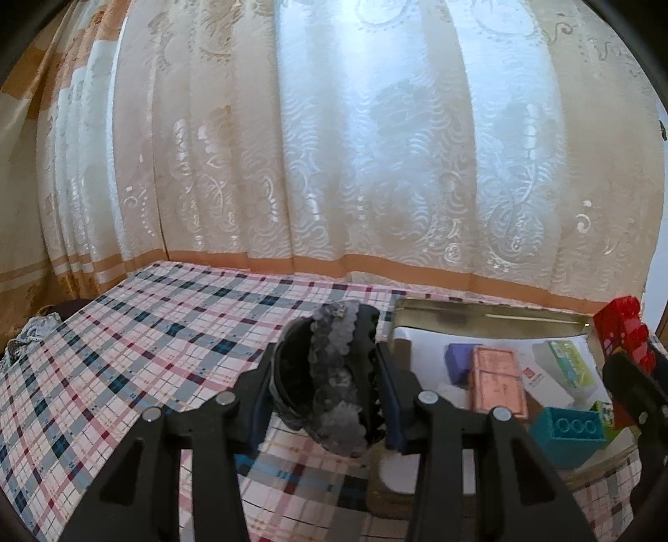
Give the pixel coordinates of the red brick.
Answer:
(622,334)

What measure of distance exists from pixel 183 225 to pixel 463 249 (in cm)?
50.0

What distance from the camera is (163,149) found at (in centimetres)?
36.8

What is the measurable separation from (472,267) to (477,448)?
1.097ft

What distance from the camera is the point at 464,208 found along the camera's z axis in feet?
0.960

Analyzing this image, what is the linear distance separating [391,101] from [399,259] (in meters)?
0.235

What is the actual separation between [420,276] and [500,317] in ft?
0.490

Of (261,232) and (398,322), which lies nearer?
(398,322)

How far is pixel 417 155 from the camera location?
28.6cm

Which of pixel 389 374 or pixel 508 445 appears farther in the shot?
pixel 389 374

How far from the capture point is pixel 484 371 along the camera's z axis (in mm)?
157

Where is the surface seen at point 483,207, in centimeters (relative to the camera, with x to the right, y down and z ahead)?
(21.8, -10.8, 29.7)

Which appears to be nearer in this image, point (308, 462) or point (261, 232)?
point (308, 462)

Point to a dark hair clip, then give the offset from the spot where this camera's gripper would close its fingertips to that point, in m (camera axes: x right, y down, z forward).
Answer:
[330,375], offset (0.002, 0.001, -0.034)

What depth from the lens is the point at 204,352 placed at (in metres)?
0.248

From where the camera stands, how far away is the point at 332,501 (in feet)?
0.393

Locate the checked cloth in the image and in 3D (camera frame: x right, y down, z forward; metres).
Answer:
[167,334], at (-0.201, 0.062, 0.273)

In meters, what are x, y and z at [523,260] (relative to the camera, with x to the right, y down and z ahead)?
(0.294, -0.037, 0.299)

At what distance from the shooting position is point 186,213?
16.79 inches

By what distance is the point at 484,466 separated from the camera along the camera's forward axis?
5.1 cm
